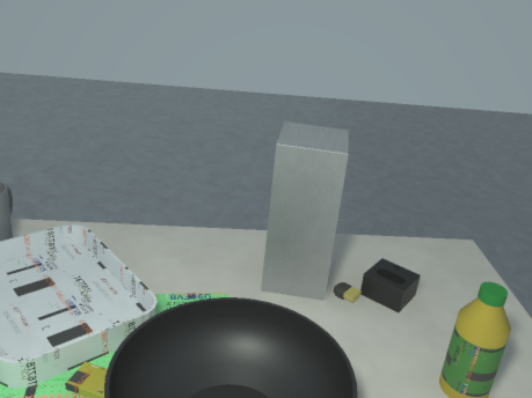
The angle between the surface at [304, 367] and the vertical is 43 deg.
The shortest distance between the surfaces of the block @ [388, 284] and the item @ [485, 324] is 4.6 inches.
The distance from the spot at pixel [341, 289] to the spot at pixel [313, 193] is 6.5 inches.
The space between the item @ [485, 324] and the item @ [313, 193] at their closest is 7.6 inches.
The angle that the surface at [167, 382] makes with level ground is 34 deg.
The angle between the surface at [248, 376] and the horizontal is 27 deg.
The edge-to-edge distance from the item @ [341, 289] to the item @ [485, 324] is 6.3 inches.
